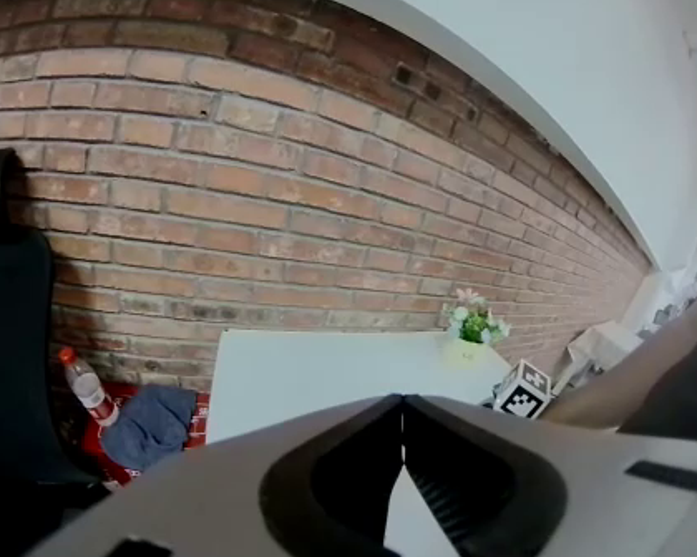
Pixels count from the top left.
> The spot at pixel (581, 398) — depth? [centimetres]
Close to 26.9cm.
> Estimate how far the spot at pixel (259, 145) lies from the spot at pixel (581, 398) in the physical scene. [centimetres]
I'd say 70.6cm.
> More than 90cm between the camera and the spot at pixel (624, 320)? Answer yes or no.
Yes.
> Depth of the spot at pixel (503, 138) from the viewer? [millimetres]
Maybe 541mm.
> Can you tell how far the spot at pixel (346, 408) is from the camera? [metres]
I'd say 0.096m.
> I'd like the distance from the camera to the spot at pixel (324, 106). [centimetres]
Looks like 42.9cm.
